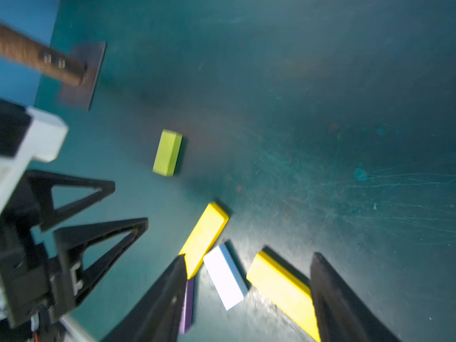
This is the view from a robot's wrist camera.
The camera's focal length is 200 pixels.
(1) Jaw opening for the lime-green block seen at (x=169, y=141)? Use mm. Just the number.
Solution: 33
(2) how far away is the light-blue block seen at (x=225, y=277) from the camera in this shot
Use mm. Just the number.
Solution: 241
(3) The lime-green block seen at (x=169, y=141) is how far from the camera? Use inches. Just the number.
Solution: 11.7
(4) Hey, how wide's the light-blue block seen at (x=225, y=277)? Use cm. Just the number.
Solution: 3.6
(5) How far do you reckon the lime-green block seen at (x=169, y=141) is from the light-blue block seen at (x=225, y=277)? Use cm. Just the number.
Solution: 19.3
